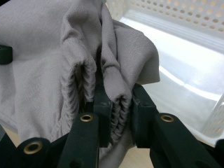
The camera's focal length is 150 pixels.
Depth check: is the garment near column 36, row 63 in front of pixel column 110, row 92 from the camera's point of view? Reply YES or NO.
NO.
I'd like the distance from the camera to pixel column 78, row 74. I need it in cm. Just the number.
9.0
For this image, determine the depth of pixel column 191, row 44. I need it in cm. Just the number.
31.1
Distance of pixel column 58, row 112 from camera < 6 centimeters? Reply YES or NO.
NO.
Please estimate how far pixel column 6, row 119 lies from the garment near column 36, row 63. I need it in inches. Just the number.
2.8
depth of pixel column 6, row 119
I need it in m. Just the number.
0.160
